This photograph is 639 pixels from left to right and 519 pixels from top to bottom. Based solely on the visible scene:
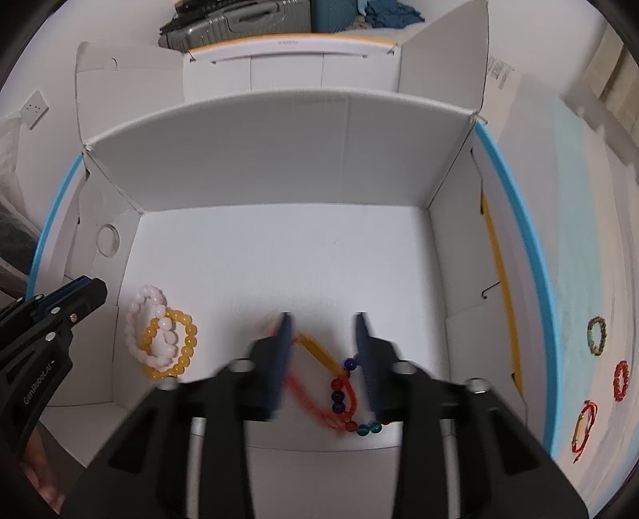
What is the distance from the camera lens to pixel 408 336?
0.621 feet

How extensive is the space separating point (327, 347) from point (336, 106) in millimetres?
176

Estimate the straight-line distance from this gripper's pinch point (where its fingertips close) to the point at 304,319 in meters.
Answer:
0.068

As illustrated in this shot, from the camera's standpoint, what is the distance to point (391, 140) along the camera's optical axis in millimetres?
164

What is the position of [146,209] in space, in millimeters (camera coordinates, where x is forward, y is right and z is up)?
(227, -210, 60)

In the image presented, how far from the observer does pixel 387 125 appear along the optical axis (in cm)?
15.2

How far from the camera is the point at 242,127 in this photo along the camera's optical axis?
15.2 cm

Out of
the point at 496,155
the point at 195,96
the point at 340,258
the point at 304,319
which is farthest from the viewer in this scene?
the point at 195,96

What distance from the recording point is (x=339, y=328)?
0.191 m

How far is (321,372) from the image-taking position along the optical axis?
0.177 m

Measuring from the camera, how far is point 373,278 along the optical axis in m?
0.208

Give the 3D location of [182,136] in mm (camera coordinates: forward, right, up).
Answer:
(150, -112, 96)

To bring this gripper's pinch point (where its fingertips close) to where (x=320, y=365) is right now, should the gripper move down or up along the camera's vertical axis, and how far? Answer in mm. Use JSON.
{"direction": "down", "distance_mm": 44}

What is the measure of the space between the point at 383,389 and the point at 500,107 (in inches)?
25.56

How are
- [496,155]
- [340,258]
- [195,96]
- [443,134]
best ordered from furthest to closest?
1. [195,96]
2. [340,258]
3. [443,134]
4. [496,155]

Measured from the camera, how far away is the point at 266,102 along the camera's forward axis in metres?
0.135

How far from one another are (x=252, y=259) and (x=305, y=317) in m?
0.070

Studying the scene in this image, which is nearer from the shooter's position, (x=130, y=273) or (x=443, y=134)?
(x=443, y=134)

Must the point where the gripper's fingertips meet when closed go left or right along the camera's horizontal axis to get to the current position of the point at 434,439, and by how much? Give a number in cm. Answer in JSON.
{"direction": "right", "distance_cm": 2.6}

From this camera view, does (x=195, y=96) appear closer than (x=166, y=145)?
No

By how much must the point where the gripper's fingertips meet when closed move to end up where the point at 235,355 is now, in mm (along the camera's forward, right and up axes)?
(52, -75, -41)

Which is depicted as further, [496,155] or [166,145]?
[166,145]

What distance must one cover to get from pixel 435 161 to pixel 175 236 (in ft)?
0.845

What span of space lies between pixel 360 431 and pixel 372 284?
12.4 centimetres

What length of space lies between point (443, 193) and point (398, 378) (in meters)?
0.181

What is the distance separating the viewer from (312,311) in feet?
0.645

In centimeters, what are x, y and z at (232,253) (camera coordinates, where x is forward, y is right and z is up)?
(21.6, -8.7, 0.7)
